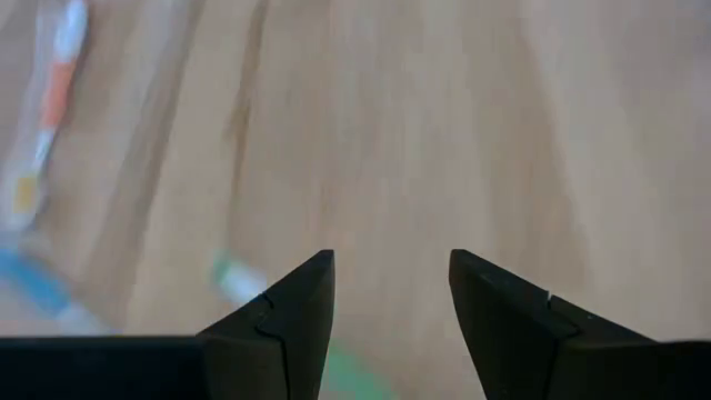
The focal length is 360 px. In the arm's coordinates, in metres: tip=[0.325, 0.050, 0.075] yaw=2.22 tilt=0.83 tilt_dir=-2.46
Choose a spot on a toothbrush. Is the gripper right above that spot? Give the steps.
Toothbrush: pixel (28, 196)
Spot straight below the gripper: (383, 309)
Offset right in the picture ~ -0.199 m
Offset up in the picture ~ 0.060 m
Picture right, in the arm's axes = (cos(yaw), sin(yaw)) = (cos(2.22), sin(2.22)) = (-0.605, 0.797)
Picture up, in the arm's axes = (-sin(yaw), cos(yaw)) = (-0.797, -0.605)
Move = offset right * picture right + offset up * picture up = -0.199 * (-0.605, 0.797) + 0.060 * (-0.797, -0.605) = (0.073, -0.195) m
Target = tip + move = (0.325, 0.050) + (0.073, -0.195) = (0.398, -0.145) m
Length of the move = sqrt(0.073**2 + (-0.195)**2) = 0.208 m
Lined up (within 0.02 m)? 0.208 >= 0.02, so no
